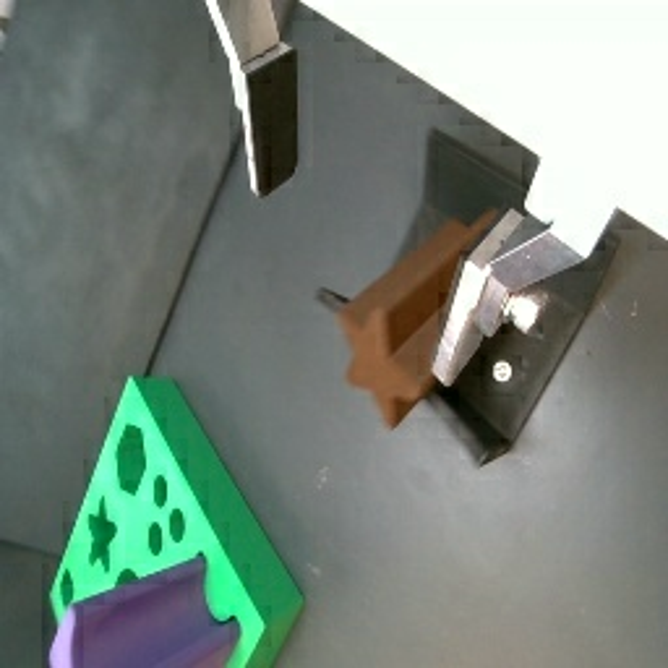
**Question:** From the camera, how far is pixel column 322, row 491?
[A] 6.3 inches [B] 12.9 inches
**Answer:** [B] 12.9 inches

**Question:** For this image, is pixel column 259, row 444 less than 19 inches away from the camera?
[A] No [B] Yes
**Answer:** [B] Yes

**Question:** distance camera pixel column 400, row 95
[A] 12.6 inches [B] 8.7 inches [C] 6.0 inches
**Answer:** [A] 12.6 inches

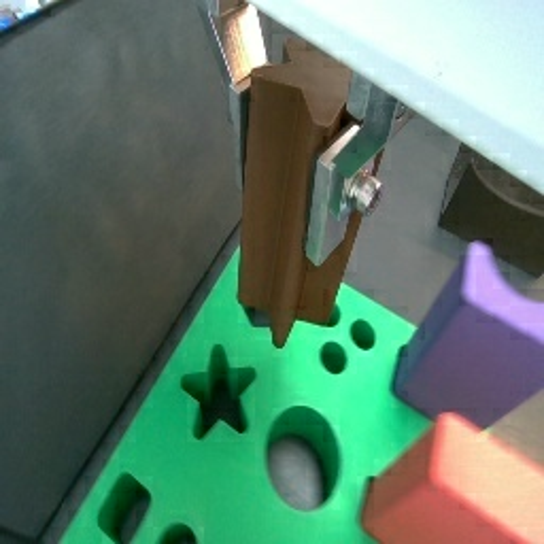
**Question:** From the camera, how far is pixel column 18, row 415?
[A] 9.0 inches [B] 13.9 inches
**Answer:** [A] 9.0 inches

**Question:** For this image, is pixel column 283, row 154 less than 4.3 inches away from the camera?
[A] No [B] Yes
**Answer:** [A] No

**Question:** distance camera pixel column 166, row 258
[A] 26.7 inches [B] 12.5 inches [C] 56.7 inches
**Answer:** [B] 12.5 inches

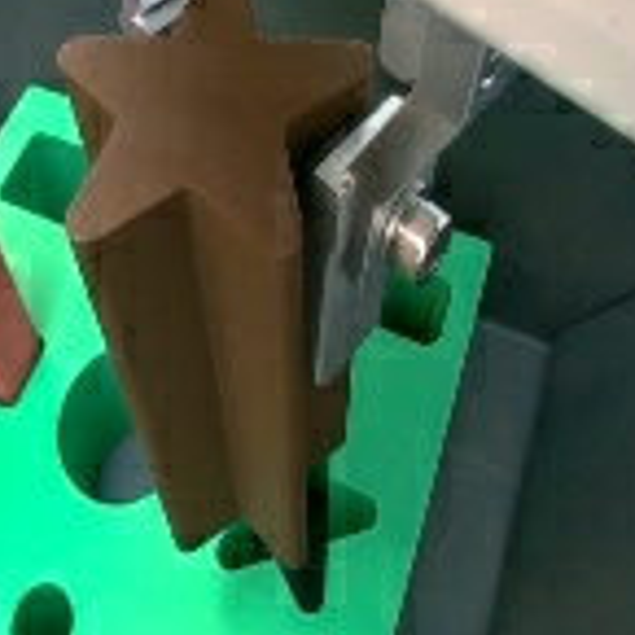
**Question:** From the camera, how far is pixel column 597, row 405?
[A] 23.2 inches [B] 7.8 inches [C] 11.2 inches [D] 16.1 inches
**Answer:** [C] 11.2 inches

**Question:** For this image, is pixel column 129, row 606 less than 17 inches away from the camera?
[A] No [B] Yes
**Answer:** [B] Yes

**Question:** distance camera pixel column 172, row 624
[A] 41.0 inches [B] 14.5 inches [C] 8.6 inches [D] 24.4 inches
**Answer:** [C] 8.6 inches

